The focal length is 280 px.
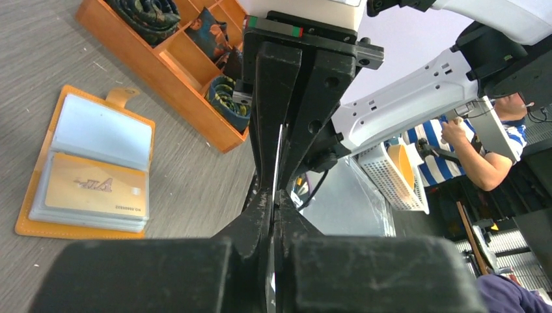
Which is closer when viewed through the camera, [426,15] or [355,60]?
[355,60]

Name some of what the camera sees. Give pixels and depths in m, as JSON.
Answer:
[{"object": "gold card", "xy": [97, 193], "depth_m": 0.266}]

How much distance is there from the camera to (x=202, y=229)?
1.187ft

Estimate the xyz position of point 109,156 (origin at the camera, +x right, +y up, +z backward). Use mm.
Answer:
(-175, 2, -294)

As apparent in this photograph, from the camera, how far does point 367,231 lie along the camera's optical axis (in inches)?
29.69

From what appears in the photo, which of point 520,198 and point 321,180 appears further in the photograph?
point 520,198

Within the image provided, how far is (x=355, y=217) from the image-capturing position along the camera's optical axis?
0.728 meters

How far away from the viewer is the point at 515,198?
316.0 cm

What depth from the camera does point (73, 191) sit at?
251 mm

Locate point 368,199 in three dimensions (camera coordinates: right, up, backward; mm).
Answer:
(282, -123, -850)

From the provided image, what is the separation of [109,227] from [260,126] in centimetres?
19.7

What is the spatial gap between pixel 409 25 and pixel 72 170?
2.245 ft

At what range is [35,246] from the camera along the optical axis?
0.229 metres

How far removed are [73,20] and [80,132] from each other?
163mm

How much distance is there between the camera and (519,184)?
3.195m

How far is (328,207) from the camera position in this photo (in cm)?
64.0

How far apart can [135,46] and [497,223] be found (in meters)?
3.989

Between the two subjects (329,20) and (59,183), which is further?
(59,183)
